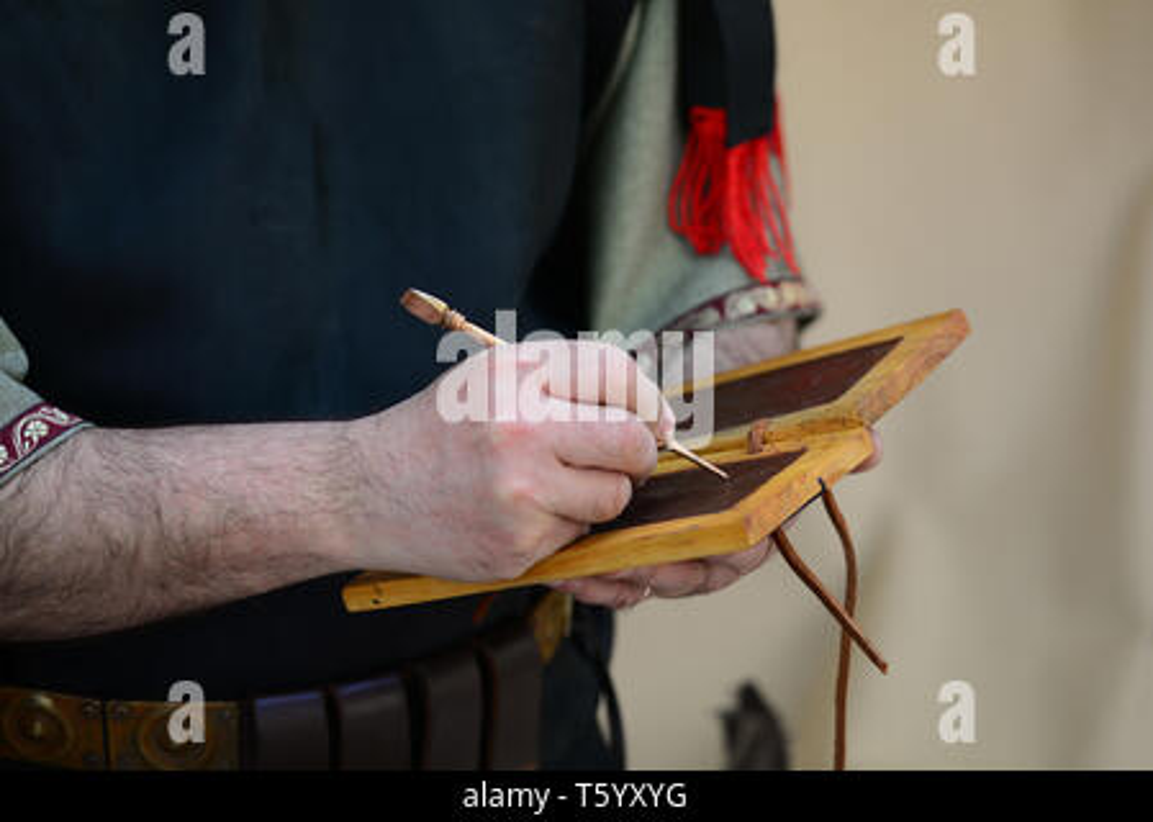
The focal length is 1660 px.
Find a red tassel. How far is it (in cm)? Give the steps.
Position in the image: (730, 196)
Endpoints: (694, 106), (766, 281)
Span in the image = √((766 − 694)² + (281 − 106)²) = 189 px
True span ≈ 8.7 cm
Distance from the camera = focal length × true span ÷ span in the image = 1660 × 8.7 ÷ 189 = 76.4 cm
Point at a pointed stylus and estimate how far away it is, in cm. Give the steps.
Position in the image: (486, 337)
Endpoints: (404, 294), (728, 476)
Span in the image = √((728 − 404)² + (476 − 294)²) = 372 px
True span ≈ 12.5 cm
Distance from the camera = focal length × true span ÷ span in the image = 1660 × 12.5 ÷ 372 = 55.8 cm
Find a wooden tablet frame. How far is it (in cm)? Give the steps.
Position in the image: (781, 440)
Endpoints: (350, 610), (966, 332)
Span in the image = √((966 − 350)² + (610 − 332)²) = 676 px
True span ≈ 23.8 cm
Distance from the camera = focal length × true span ÷ span in the image = 1660 × 23.8 ÷ 676 = 58.4 cm
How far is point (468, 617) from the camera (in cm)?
71.3
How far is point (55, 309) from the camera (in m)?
0.632
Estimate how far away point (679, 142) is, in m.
0.778
